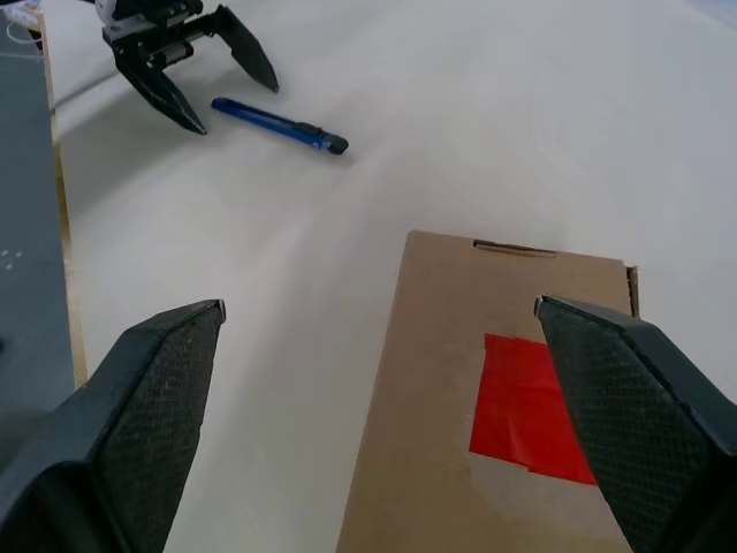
> From the camera's point of view, is the spot at (202, 389) or the spot at (58, 99) farther away?
the spot at (58, 99)
> Depth of the spot at (364, 160) from the viewer?
12.0in
> I want to know how far the spot at (602, 293) is from the camera.
6.6in
> In the actual world, the spot at (202, 389) is how far from the spot at (58, 99)?
15.0in
